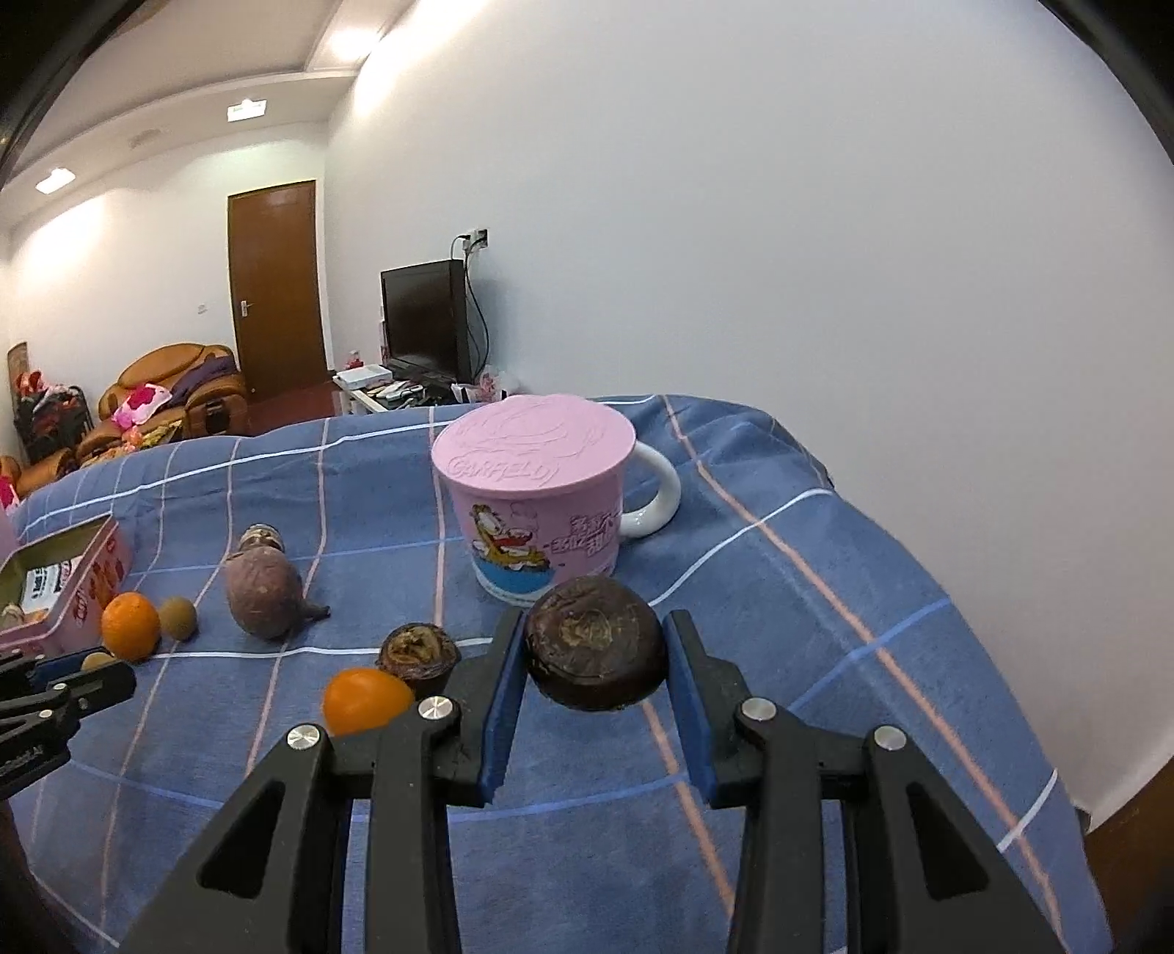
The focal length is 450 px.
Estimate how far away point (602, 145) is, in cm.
89.2
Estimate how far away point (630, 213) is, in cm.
92.5
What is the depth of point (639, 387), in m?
1.100
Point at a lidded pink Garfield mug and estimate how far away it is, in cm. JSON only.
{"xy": [539, 500], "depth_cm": 19.2}
